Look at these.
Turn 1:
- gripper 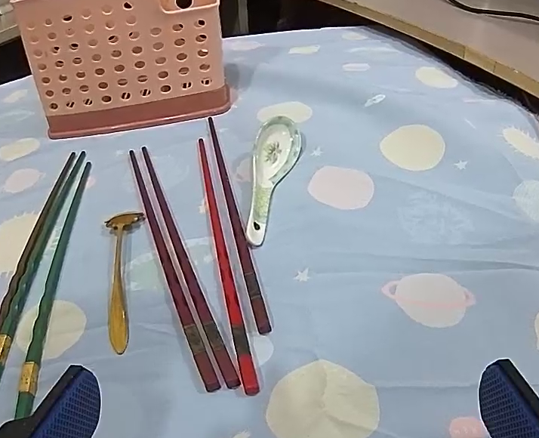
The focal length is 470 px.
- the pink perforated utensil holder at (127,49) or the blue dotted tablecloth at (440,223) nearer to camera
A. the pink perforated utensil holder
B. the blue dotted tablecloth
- B
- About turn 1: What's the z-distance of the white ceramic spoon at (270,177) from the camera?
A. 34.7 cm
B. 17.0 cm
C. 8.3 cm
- A
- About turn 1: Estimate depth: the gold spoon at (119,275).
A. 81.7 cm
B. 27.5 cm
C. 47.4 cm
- B
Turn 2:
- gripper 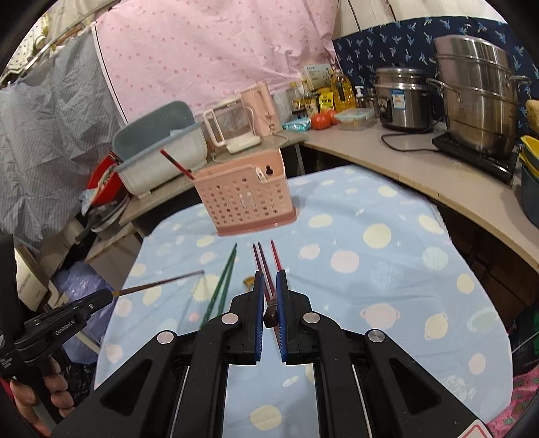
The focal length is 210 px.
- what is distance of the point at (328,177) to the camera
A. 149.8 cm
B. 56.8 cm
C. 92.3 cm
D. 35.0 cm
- B
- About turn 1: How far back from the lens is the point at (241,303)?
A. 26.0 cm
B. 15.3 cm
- A
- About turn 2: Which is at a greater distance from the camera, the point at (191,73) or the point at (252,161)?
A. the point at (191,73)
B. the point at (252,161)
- A
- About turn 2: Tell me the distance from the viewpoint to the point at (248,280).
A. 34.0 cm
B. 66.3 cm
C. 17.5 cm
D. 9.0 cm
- A
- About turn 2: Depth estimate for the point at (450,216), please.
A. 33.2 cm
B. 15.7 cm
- A
